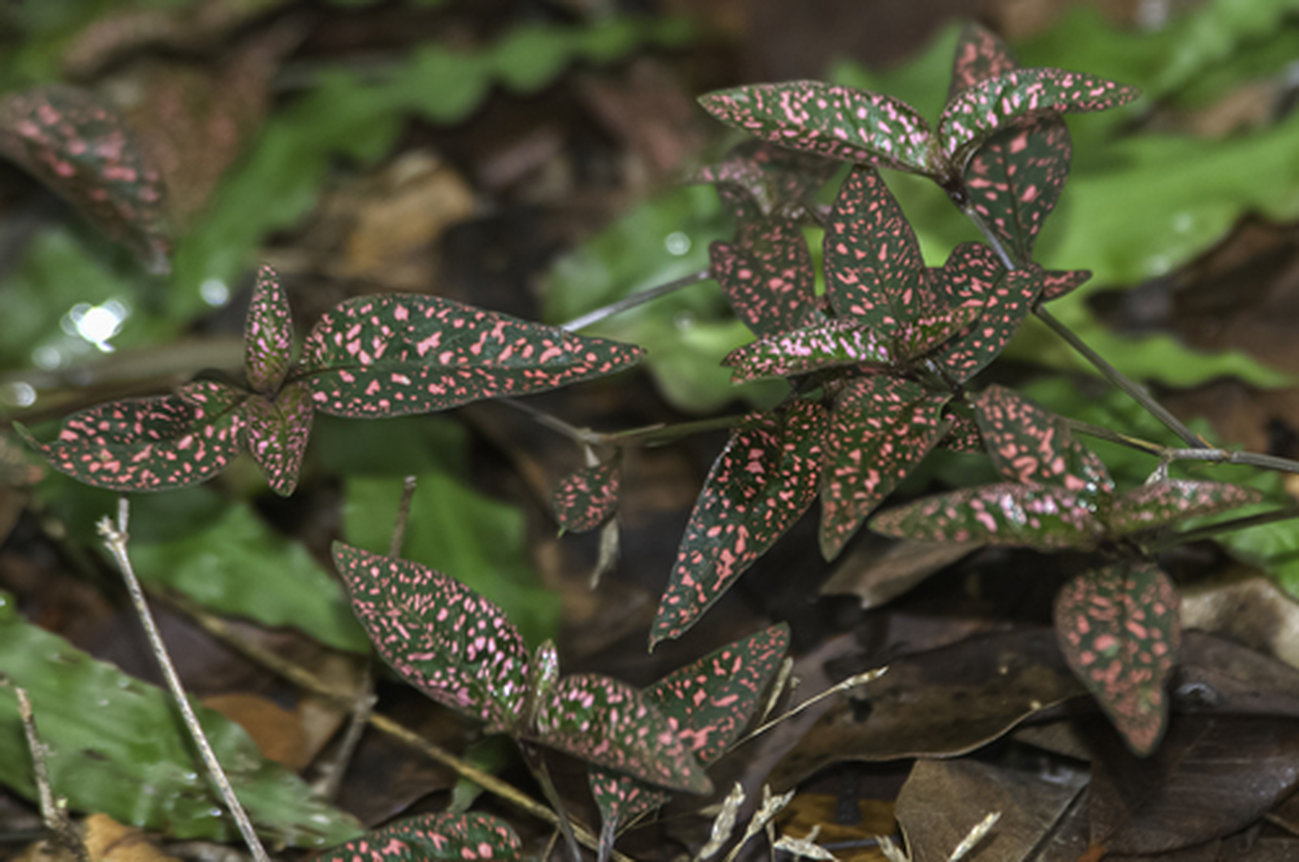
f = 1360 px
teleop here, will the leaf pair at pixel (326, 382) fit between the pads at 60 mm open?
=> Yep
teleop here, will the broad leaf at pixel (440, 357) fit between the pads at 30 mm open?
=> Yep
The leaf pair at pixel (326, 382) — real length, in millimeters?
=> 99
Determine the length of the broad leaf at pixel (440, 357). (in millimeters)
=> 55
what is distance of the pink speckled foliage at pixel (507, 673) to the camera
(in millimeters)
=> 220
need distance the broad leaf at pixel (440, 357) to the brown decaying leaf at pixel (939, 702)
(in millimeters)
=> 105
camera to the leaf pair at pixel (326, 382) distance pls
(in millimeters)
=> 229
